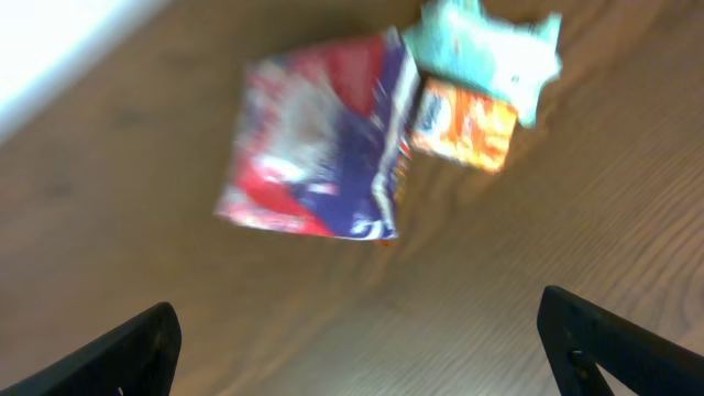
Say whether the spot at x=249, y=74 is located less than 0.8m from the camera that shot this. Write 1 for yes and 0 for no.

1

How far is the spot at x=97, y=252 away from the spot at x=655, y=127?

0.526m

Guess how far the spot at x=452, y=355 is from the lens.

0.299m

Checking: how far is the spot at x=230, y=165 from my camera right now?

0.341m

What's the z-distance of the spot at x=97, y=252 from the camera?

0.346m

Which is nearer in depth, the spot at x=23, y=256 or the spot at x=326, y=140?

The spot at x=326, y=140

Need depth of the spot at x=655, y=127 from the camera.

0.307m

